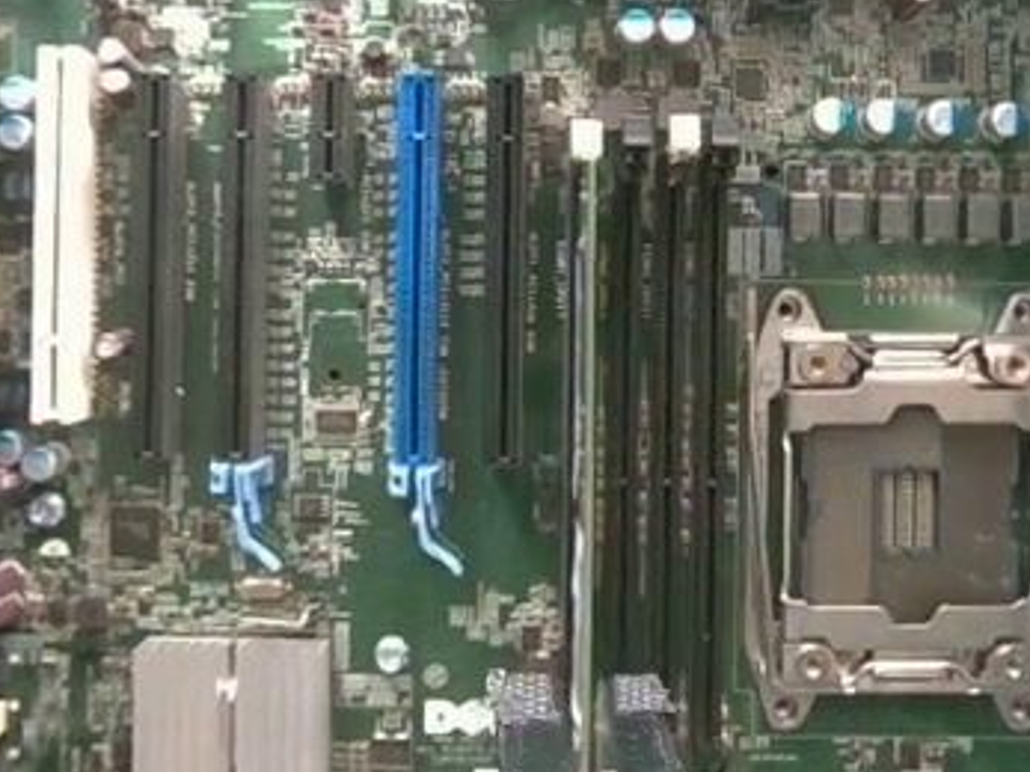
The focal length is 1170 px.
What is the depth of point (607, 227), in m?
0.279
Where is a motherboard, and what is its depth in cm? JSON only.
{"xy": [586, 289], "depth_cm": 27.6}
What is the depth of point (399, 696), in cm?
27.9
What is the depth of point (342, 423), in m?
0.280
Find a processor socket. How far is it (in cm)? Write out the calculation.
Pixel: (909, 544)
Endpoints: (910, 692), (915, 335)
Span in pixels = √((915 − 910)² + (692 − 335)²) = 357 px
Actual span ≈ 8.4 cm
Distance = focal length × actual span ÷ span in pixels = 1170 × 8.4 ÷ 357 = 27.5 cm
